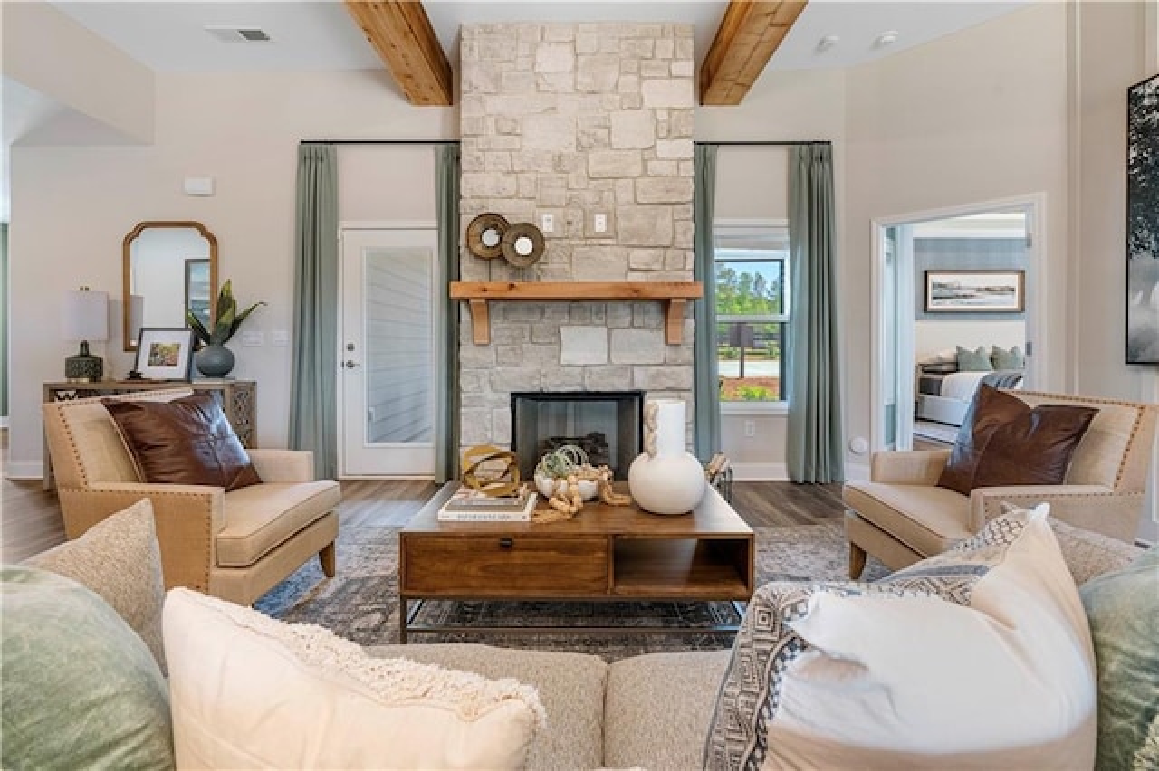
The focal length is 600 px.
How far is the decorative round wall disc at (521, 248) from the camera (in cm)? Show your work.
Opposite edges: (522, 222), (522, 268)
True size ≈ 29.9 cm
Apparent size = 268 - 222 = 46 px
Depth = focal length · true size / apparent size = 600 · 29.9 / 46 = 390.0 cm
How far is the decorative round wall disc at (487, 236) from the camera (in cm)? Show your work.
Opposite edges: (487, 212), (487, 260)
True size ≈ 32.1 cm
Apparent size = 260 - 212 = 48 px
Depth = focal length · true size / apparent size = 600 · 32.1 / 48 = 401.2 cm
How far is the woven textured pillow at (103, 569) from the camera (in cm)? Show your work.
Opposite edges: (149, 500), (151, 651)
True size ≈ 19.3 cm
Apparent size = √((151 - 149)² + (651 - 500)²) = 151 px
Depth = focal length · true size / apparent size = 600 · 19.3 / 151 = 76.7 cm
